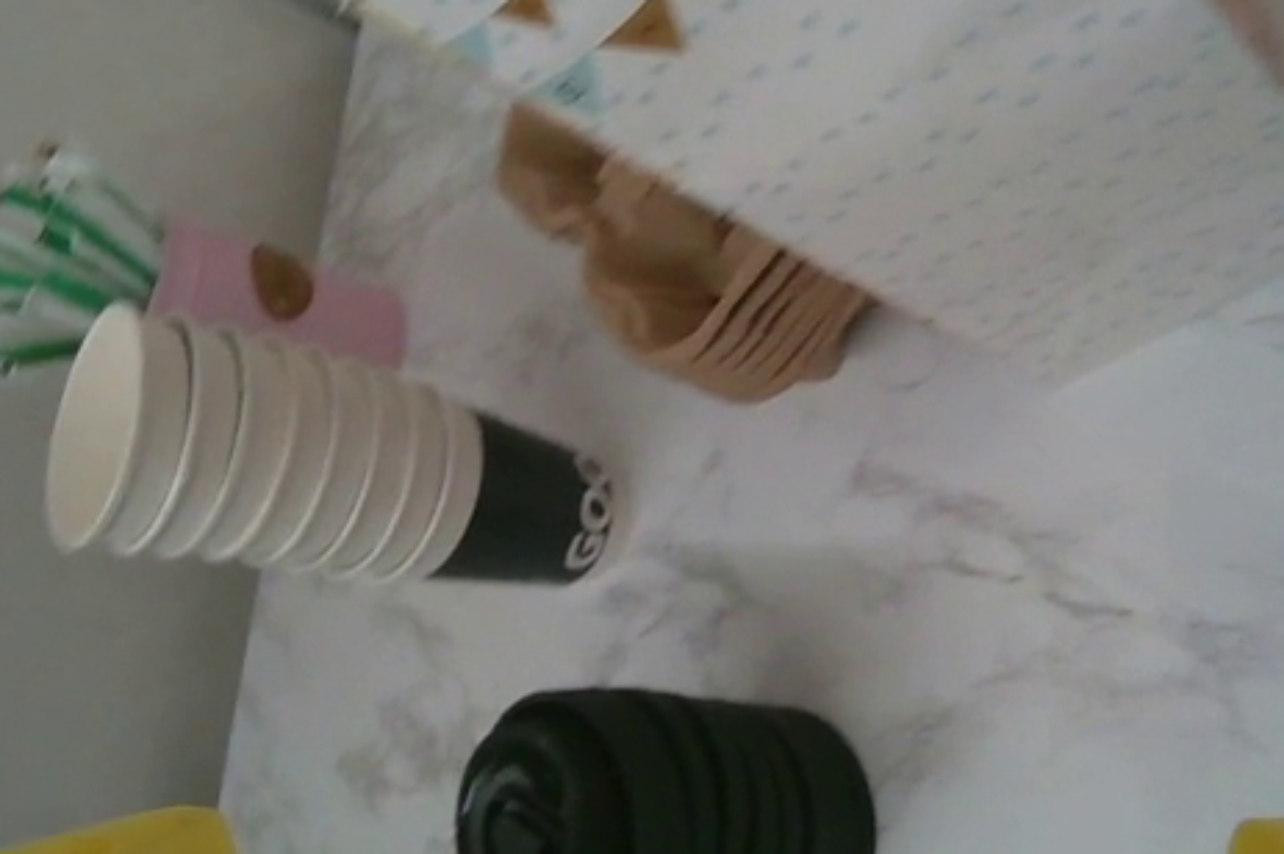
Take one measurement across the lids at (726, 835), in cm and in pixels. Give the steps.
True span ≈ 14.4 cm
Edges: (456, 835), (874, 835)
Apparent span = 874 - 456 = 418 px
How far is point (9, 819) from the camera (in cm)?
72.5
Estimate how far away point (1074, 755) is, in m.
0.344
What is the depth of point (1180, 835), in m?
0.317
